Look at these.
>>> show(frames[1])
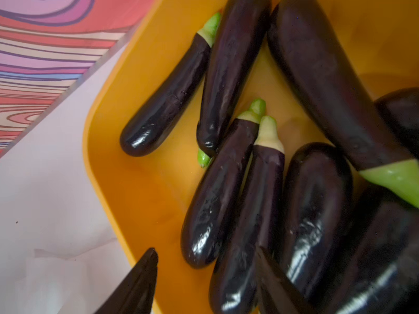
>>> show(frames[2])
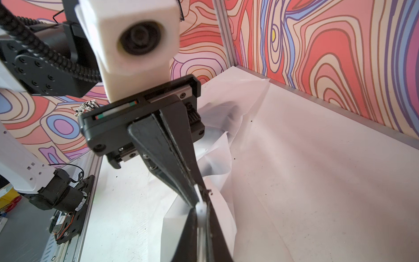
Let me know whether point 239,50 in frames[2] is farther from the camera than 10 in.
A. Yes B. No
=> A. Yes
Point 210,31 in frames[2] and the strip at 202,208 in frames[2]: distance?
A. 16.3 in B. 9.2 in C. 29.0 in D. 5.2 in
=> C. 29.0 in
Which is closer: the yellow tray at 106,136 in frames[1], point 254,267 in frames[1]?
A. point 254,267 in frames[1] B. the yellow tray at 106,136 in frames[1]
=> A. point 254,267 in frames[1]
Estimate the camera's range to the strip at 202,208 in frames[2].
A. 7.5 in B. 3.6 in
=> B. 3.6 in
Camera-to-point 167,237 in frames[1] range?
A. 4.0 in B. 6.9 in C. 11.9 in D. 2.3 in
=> B. 6.9 in
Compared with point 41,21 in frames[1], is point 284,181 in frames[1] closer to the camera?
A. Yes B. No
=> A. Yes
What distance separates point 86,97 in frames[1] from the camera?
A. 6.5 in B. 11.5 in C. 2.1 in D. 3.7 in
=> B. 11.5 in
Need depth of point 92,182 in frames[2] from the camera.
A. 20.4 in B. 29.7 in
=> A. 20.4 in
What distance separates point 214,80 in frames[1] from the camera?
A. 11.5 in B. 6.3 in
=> B. 6.3 in
